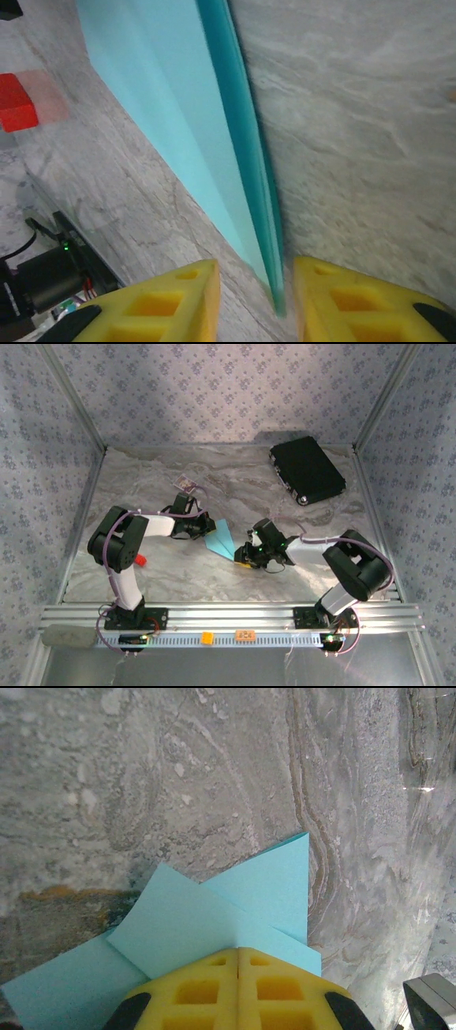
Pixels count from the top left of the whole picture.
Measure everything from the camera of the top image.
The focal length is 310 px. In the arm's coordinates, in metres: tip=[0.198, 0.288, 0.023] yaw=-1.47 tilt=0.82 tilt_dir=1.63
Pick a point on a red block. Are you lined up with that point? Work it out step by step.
Red block: pixel (16, 102)
Going straight down, the gripper lands at: (266, 265)
Gap right in the picture ≈ -0.333 m
Gap up in the picture ≈ 0.003 m
Picture right, in the arm's axes = (cos(yaw), sin(yaw)) = (cos(-1.47), sin(-1.47)) = (0.101, -0.995)
Picture up, in the arm's axes = (-sin(yaw), cos(yaw)) = (0.995, 0.101)
Move = gap right × picture right + gap up × picture up = -0.333 × (0.101, -0.995) + 0.003 × (0.995, 0.101) = (-0.031, 0.332) m
Target = tip + move = (0.198, 0.288) + (-0.031, 0.332) = (0.167, 0.620) m
Distance to move = √((-0.031)² + 0.332²) = 0.333 m
Lined up (within 0.02 m)? 0.333 ≥ 0.02, so no
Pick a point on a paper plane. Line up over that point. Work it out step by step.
Paper plane: pixel (158, 69)
Going straight down, the gripper lands at: (266, 265)
Gap right in the picture ≈ -0.055 m
Gap up in the picture ≈ 0.055 m
Picture right, in the arm's axes = (cos(yaw), sin(yaw)) = (cos(-1.47), sin(-1.47)) = (0.101, -0.995)
Picture up, in the arm's axes = (-sin(yaw), cos(yaw)) = (0.995, 0.101)
Move = gap right × picture right + gap up × picture up = -0.055 × (0.101, -0.995) + 0.055 × (0.995, 0.101) = (0.049, 0.060) m
Target = tip + move = (0.198, 0.288) + (0.049, 0.060) = (0.247, 0.348) m
Distance to move = √(0.049² + 0.060²) = 0.077 m
Lined up before the move (within 0.02 m)? 0.077 ≥ 0.02, so no
